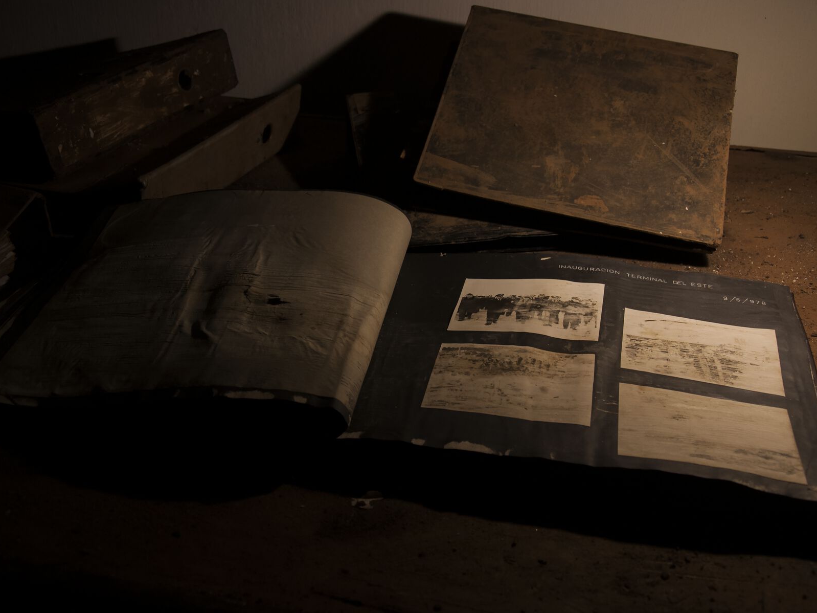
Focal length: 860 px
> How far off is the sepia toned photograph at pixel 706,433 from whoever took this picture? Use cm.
Approx. 58.8 centimetres
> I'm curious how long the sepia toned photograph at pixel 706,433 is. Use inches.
Approx. 4.9 inches
